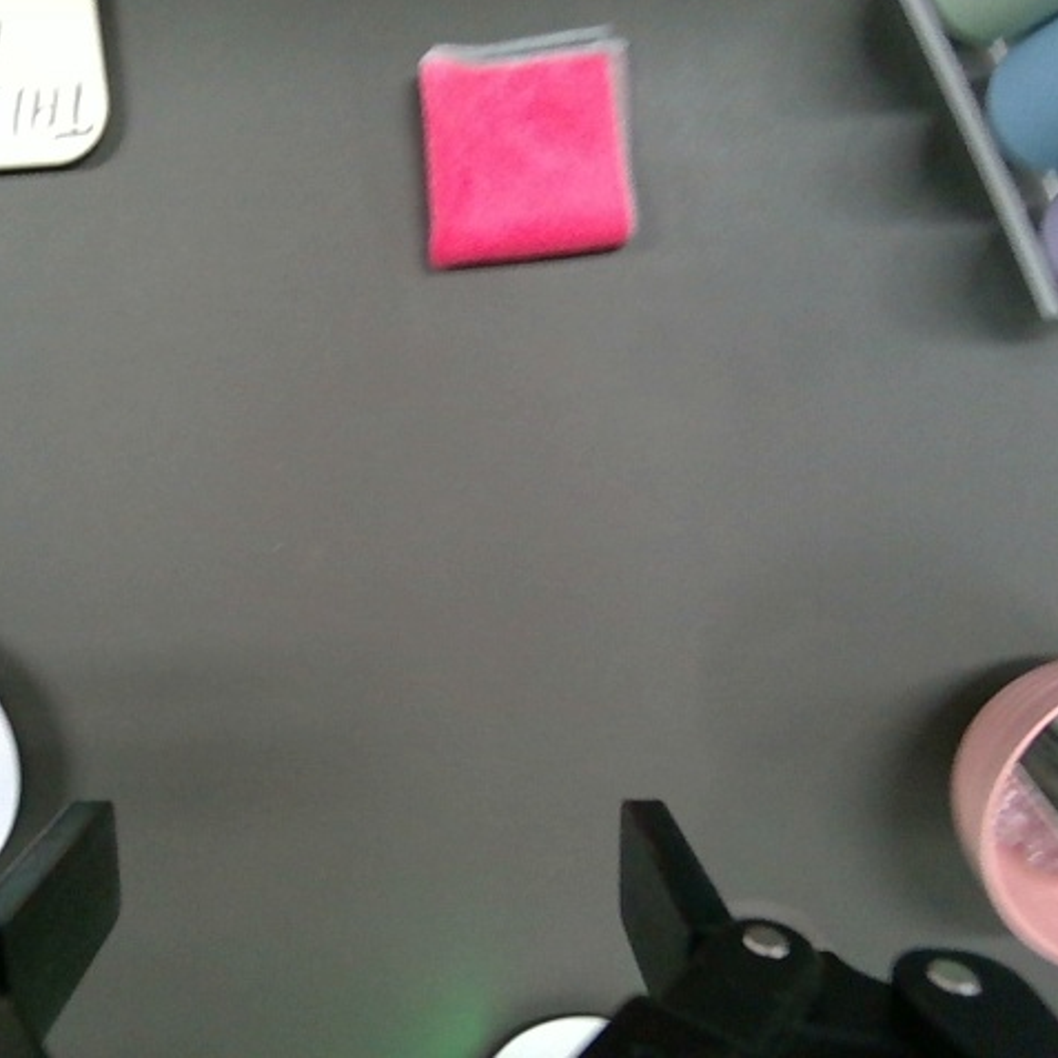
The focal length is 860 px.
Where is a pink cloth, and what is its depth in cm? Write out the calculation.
Position in the image: (524, 116)
Edge pixels: (519, 43), (534, 257)
Span in the image = sqrt((534 - 519)^2 + (257 - 43)^2) = 215 px
Real span ≈ 12.2 cm
Depth = focal length * real span / span in the image = 860 * 12.2 / 215 = 48.8 cm
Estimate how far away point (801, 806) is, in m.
0.586
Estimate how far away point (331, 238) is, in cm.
52.5
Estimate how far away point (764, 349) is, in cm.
53.0
